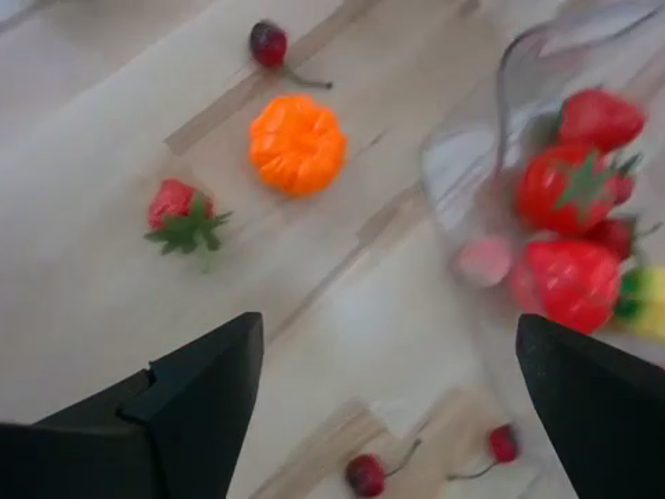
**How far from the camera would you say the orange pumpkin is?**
9.0 inches.

